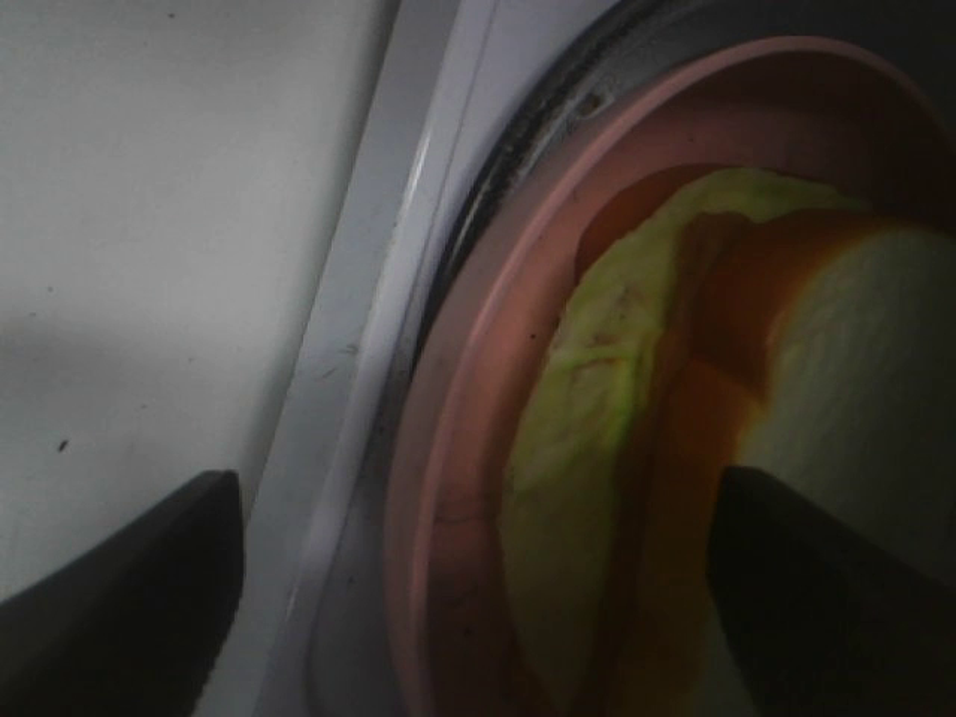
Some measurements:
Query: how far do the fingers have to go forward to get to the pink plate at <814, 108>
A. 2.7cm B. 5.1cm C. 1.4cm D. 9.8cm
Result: D
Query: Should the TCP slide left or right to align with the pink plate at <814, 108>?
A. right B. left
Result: A
